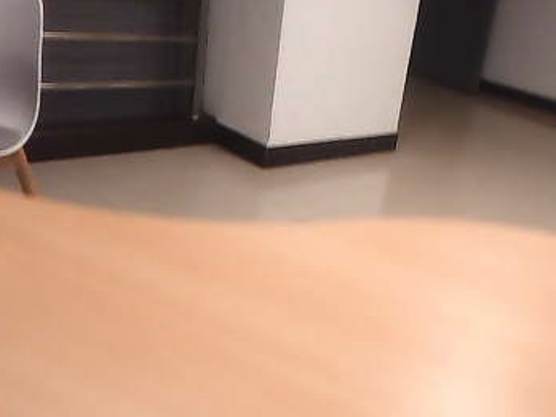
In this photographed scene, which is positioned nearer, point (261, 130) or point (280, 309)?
point (280, 309)

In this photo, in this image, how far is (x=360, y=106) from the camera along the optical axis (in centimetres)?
358.7

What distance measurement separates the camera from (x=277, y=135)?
3.328m

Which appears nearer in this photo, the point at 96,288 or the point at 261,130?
the point at 96,288

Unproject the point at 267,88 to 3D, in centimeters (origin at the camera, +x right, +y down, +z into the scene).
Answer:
(-4.4, -53.3, 326.2)

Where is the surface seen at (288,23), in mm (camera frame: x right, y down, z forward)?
(47, -793, 3138)

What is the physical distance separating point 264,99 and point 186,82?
17.90 inches

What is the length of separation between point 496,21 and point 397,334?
17.258 ft

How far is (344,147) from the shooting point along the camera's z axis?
3.616 m

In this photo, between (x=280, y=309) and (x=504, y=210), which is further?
(x=504, y=210)

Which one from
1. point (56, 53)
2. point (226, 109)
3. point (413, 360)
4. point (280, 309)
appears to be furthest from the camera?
point (226, 109)

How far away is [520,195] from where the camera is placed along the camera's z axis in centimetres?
335.7

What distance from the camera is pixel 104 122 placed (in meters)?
3.328

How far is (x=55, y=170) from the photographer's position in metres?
2.990

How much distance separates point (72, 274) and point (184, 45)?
9.570 ft

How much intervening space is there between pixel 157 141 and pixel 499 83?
3119mm

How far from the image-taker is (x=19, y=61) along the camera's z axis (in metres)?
1.914

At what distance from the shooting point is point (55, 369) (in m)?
0.543

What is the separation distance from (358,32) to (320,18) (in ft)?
0.830

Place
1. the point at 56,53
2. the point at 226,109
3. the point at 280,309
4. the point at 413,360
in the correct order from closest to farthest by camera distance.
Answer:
the point at 413,360, the point at 280,309, the point at 56,53, the point at 226,109

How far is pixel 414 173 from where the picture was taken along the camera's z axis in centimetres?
349.7

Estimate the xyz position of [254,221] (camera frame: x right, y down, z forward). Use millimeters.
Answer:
(-86, 48, 2743)

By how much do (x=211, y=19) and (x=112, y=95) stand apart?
57.6 centimetres
